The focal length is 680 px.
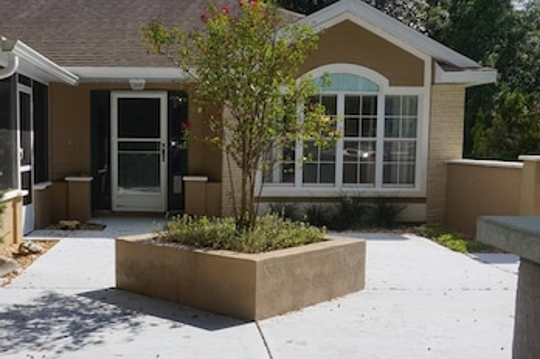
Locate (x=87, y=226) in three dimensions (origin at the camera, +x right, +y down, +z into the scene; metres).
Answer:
(-3.36, 0.86, 12.21)

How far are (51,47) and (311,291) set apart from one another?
9448 millimetres

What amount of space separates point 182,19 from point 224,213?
5307 mm

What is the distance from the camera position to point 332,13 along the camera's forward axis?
42.9 feet

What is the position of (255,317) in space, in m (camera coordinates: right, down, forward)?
(-0.14, 1.26, 6.13)

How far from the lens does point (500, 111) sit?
23179 mm

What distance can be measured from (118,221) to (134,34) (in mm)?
4355

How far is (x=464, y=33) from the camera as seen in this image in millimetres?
29541

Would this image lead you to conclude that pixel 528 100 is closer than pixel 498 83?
Yes

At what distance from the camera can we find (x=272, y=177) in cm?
1337

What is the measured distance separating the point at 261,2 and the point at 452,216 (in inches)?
299

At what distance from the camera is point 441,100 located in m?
13.6

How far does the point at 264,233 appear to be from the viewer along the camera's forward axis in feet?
23.0

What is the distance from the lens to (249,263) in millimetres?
6158

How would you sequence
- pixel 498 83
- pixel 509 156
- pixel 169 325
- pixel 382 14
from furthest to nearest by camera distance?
pixel 498 83
pixel 509 156
pixel 382 14
pixel 169 325

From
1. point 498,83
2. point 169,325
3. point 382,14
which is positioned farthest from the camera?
point 498,83

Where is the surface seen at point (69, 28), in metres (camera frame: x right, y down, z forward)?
(-4.50, -3.38, 14.95)

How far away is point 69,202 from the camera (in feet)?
41.8

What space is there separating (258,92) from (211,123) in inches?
26.4

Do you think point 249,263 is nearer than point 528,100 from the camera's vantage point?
Yes

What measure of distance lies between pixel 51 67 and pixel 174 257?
17.6ft

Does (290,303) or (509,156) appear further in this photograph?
(509,156)

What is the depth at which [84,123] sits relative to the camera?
43.9ft
